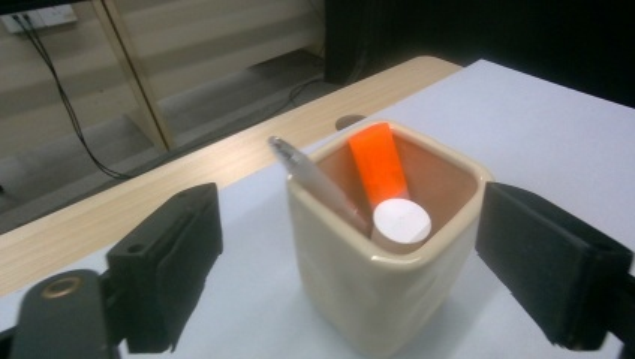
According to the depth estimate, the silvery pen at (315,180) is 15.5 cm from the camera.
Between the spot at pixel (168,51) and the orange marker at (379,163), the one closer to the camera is the orange marker at (379,163).
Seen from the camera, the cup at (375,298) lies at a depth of 13.9 cm.
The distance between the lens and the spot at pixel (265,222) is 27.6 cm.
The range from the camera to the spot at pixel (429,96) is 42.0 cm.
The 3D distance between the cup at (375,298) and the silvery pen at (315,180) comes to 5.9 cm.
